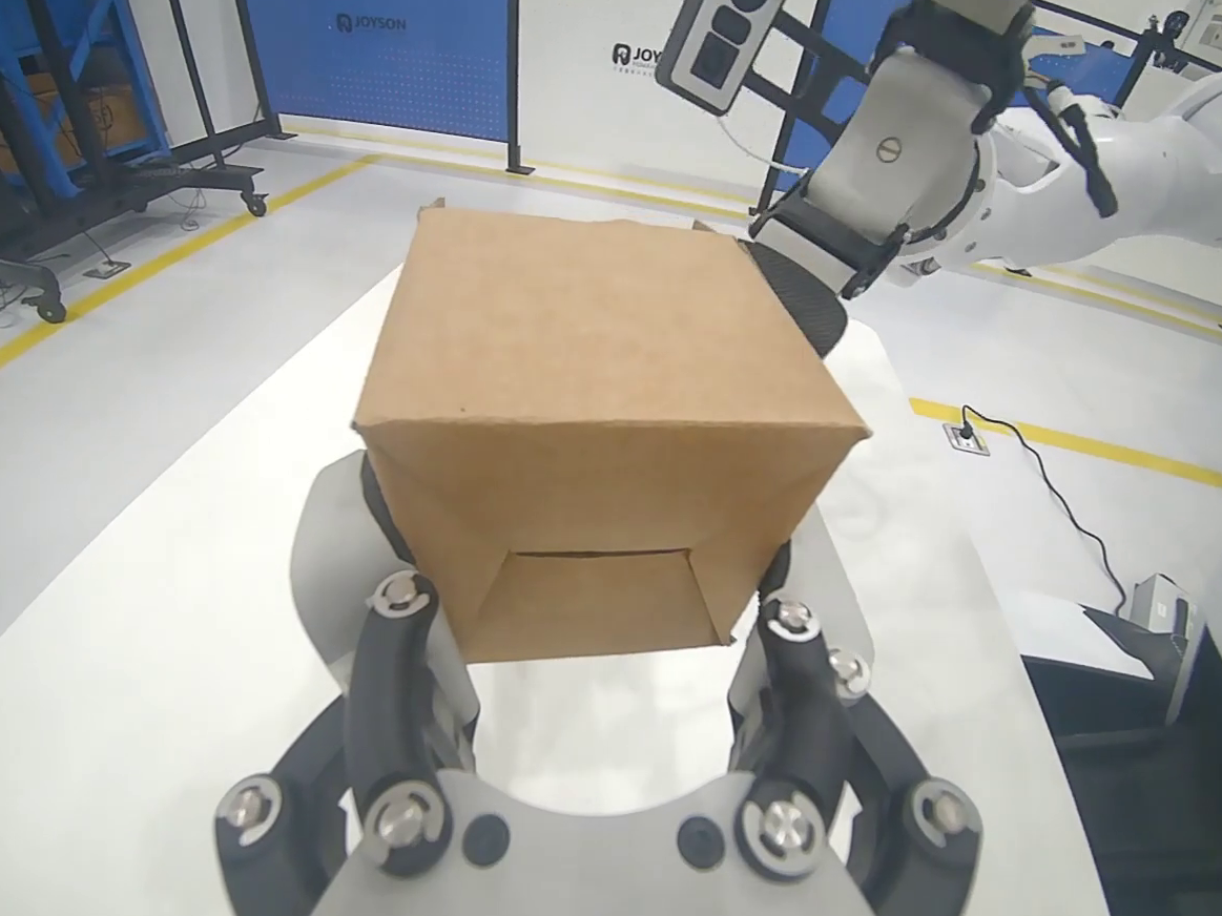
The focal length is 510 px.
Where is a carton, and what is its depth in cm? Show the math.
Pixel: (597, 430)
Opposite edges: (356, 427), (839, 462)
Size in pixels = √((839 − 356)² + (462 − 427)²) = 484 px
True size ≈ 7.8 cm
Distance from the camera = focal length × true size ÷ size in pixels = 510 × 7.8 ÷ 484 = 8.2 cm
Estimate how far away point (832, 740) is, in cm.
7.1
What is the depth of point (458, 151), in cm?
290.7
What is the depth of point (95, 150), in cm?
178.1
